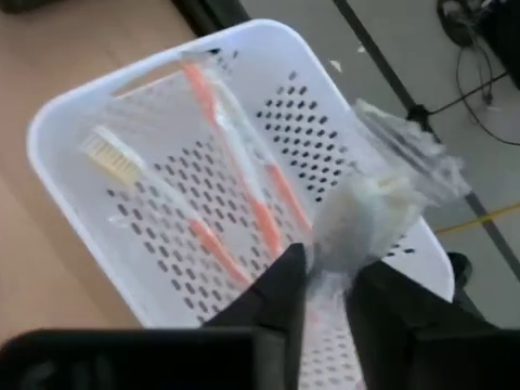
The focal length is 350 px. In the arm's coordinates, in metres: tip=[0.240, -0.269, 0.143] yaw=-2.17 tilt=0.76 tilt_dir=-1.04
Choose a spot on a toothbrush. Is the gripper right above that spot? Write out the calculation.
Toothbrush: at (104, 146)
Going straight down, the gripper lands at: (227, 284)
Offset right in the image ≈ -0.080 m
Offset up in the image ≈ 0.068 m
Image right, in the arm's axes = (cos(yaw), sin(yaw)) = (cos(-2.17), sin(-2.17)) = (-0.564, -0.826)
Image up, in the arm's axes = (-sin(yaw), cos(yaw)) = (0.826, -0.564)
Move = offset right * image right + offset up * image up = -0.080 * (-0.564, -0.826) + 0.068 * (0.826, -0.564) = (0.101, 0.028) m
New position = tip + move = (0.240, -0.269) + (0.101, 0.028) = (0.341, -0.241) m
Distance to move = sqrt(0.101^2 + 0.028^2) = 0.105 m
Lined up (within 0.02 m)? 0.105 >= 0.02, so no
